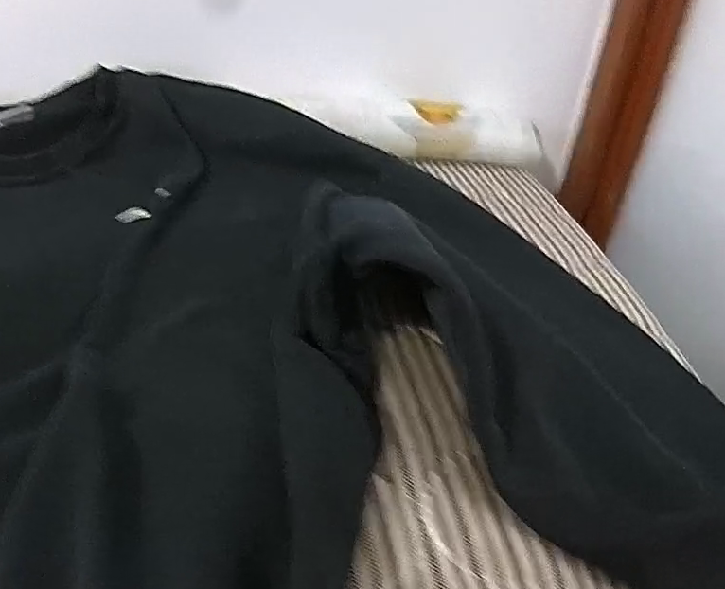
I'm checking: the point at (322, 51) further than 100 cm from the camera? Answer yes or no.
=> No.
Looking at this photo, is the point at (33, 508) farther from the camera than the point at (432, 469)? Answer yes or no.
=> No.
which one is more distant the point at (594, 207) or the point at (37, 197)
=> The point at (594, 207).
camera to the point at (641, 161) distance pls
I need it in cm.
=> 54.2 cm.
Is the point at (69, 220) more distant from the camera than 20 cm? Answer yes or no.
=> Yes.
Report the point-to-point distance between the point at (33, 508) and the point at (594, 207). I need it in cm.
=> 57.5 cm.
